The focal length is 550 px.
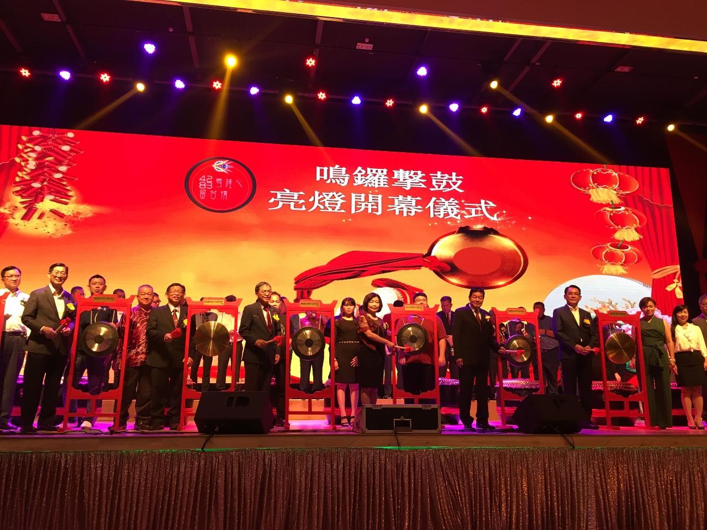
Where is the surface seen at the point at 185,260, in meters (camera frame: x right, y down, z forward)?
(-2.02, -0.06, 6.63)

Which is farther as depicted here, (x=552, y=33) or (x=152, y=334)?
(x=152, y=334)

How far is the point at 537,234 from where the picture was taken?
7.23m

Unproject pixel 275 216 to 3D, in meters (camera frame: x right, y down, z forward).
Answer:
(-0.97, -0.61, 6.88)

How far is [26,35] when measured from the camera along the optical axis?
21.3 ft

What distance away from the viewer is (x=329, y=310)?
5020 millimetres

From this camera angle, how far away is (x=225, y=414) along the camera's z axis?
3.49 metres

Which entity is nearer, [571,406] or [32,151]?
[571,406]

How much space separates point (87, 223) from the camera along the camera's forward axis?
6.52 metres

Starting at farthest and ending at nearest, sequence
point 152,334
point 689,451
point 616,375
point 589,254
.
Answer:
point 589,254
point 616,375
point 152,334
point 689,451

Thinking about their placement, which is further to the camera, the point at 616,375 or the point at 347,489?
the point at 616,375

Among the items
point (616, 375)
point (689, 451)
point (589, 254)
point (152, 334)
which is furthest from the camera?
point (589, 254)

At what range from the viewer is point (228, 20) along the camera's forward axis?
20.7ft

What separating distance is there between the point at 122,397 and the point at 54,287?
1061 millimetres

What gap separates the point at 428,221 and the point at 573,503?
14.1ft

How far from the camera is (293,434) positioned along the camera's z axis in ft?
11.3

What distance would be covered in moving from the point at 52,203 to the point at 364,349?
423cm

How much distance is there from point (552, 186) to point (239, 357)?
4.70 m

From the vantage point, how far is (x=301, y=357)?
4766mm

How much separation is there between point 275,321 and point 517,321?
7.74 ft

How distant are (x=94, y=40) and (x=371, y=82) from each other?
3.44m

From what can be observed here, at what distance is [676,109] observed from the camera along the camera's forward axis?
8016mm

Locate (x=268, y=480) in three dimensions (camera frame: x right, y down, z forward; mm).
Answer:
(-495, 1249, 3201)
